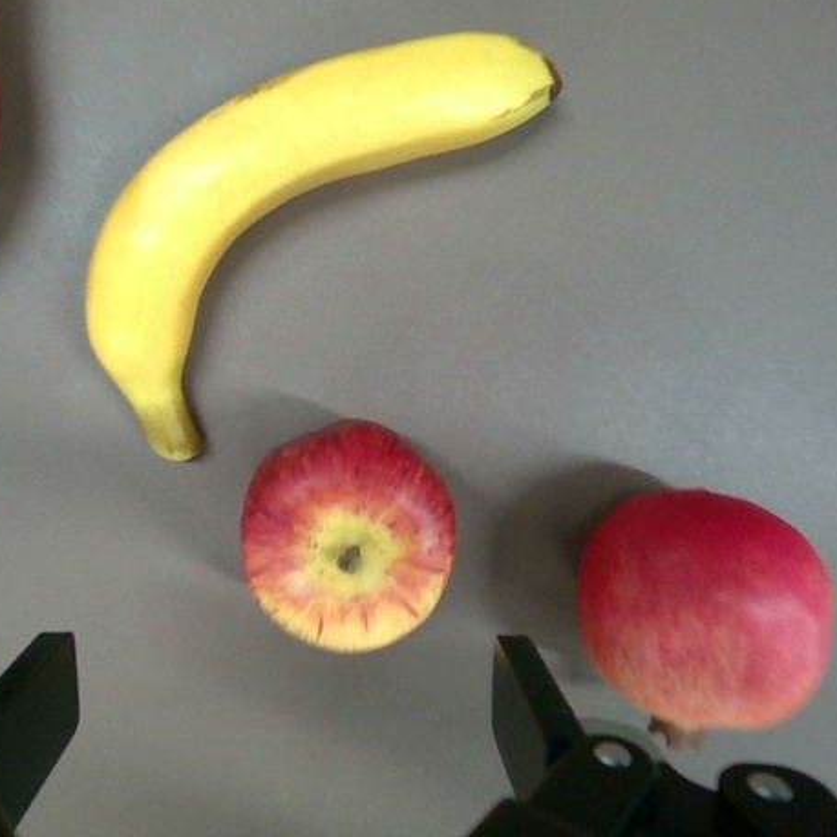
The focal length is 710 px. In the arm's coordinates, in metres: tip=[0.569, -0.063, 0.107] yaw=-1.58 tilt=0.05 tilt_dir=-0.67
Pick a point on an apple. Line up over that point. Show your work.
Apple: at (349, 530)
Going straight down, the gripper lands at: (290, 605)
Offset right in the picture ≈ 0.019 m
Offset up in the picture ≈ 0.022 m
Picture right, in the arm's axes = (cos(yaw), sin(yaw)) = (cos(-1.58), sin(-1.58)) = (-0.009, -1.000)
Picture up, in the arm's axes = (-sin(yaw), cos(yaw)) = (1.000, -0.009)
Move = offset right × picture right + offset up × picture up = 0.019 × (-0.009, -1.000) + 0.022 × (1.000, -0.009) = (0.022, -0.019) m
Goal = tip + move = (0.569, -0.063) + (0.022, -0.019) = (0.591, -0.082) m
Length of the move = √(0.022² + (-0.019)²) = 0.029 m
Lined up before the move (within 0.02 m)? 0.029 ≥ 0.02, so no
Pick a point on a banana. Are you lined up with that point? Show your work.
Banana: at (366, 110)
Going straight down, the gripper lands at: (290, 605)
Offset right in the picture ≈ 0.028 m
Offset up in the picture ≈ 0.152 m
Picture right, in the arm's axes = (cos(yaw), sin(yaw)) = (cos(-1.58), sin(-1.58)) = (-0.009, -1.000)
Picture up, in the arm's axes = (-sin(yaw), cos(yaw)) = (1.000, -0.009)
Move = offset right × picture right + offset up × picture up = 0.028 × (-0.009, -1.000) + 0.152 × (1.000, -0.009) = (0.152, -0.029) m
Goal = tip + move = (0.569, -0.063) + (0.152, -0.029) = (0.721, -0.092) m
Length of the move = √(0.152² + (-0.029)²) = 0.155 m
Lined up (within 0.02 m)? 0.155 ≥ 0.02, so no
